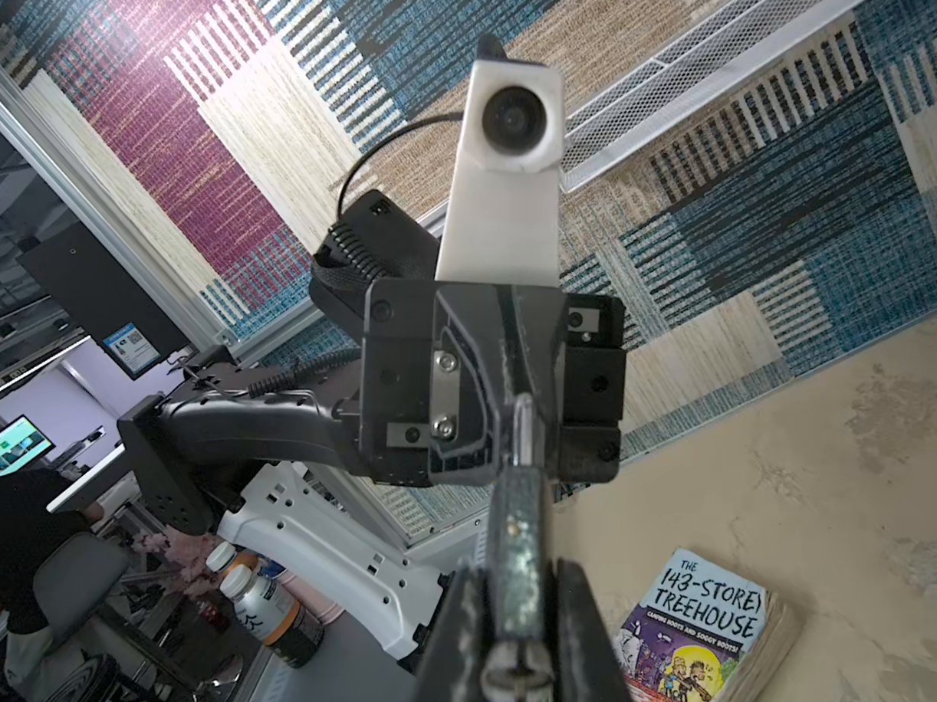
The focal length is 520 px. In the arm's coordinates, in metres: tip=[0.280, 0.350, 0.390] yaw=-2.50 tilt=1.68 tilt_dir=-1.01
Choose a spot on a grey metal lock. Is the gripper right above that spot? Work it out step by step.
Grey metal lock: pixel (519, 552)
Going straight down, the gripper lands at: (512, 602)
Error right in the picture ≈ 0.008 m
Error up in the picture ≈ -0.002 m
Picture right, in the arm's axes = (cos(yaw), sin(yaw)) = (cos(-2.50), sin(-2.50)) = (-0.801, -0.598)
Picture up, in the arm's axes = (-sin(yaw), cos(yaw)) = (0.598, -0.801)
Move = error right · picture right + error up · picture up = 0.008 · (-0.801, -0.598) + (-0.002) · (0.598, -0.801) = (-0.008, -0.003) m
New position = tip + move = (0.280, 0.350) + (-0.008, -0.003) = (0.272, 0.347) m
Length of the move = √((-0.008)² + (-0.003)²) = 0.009 m
Lined up (within 0.02 m)? 0.009 < 0.02, so yes
